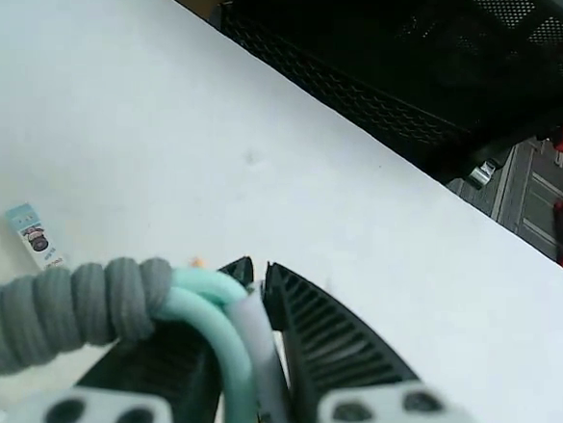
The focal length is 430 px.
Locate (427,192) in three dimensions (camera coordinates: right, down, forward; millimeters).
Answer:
(146, -19, 433)

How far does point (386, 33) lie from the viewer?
1.622ft

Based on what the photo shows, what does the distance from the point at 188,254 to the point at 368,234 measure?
0.526ft

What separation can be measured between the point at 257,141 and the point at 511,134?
32.5cm

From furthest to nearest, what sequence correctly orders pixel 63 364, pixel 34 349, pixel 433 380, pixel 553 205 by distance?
pixel 553 205, pixel 433 380, pixel 63 364, pixel 34 349

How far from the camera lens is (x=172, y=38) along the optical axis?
1.356 feet

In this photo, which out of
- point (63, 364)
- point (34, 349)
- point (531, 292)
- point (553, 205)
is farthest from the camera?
point (553, 205)

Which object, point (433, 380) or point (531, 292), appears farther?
point (531, 292)

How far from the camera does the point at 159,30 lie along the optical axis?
1.350ft

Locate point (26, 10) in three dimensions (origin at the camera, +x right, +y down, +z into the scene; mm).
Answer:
(-222, -175, 374)

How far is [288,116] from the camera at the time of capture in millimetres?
417

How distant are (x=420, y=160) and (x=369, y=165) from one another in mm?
244

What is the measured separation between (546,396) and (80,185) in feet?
1.377

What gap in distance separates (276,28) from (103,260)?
40.8 cm

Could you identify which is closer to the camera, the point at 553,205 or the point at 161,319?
the point at 161,319

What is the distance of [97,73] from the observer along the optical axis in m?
0.370

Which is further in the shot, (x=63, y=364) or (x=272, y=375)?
(x=63, y=364)

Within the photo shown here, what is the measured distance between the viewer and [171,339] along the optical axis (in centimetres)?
9.9

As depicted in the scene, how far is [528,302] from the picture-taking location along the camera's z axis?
41.3 cm

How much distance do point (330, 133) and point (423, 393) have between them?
36.2 cm

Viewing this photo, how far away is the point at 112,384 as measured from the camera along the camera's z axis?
0.085 meters

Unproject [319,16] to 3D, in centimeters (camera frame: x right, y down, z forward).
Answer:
(4.7, -23.6, 52.5)

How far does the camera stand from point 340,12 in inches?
19.82
